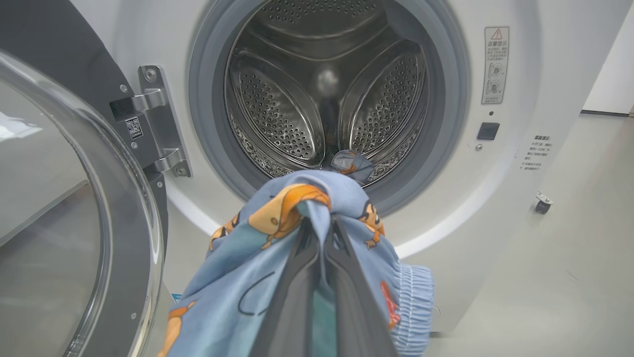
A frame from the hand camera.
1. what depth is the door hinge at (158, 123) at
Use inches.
It's about 11.8 in away.
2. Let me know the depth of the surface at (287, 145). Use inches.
It's roughly 27.6 in from the lens.
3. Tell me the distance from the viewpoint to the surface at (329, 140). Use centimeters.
I'd say 67.5 cm.
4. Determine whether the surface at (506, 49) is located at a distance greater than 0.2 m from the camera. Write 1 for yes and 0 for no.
1
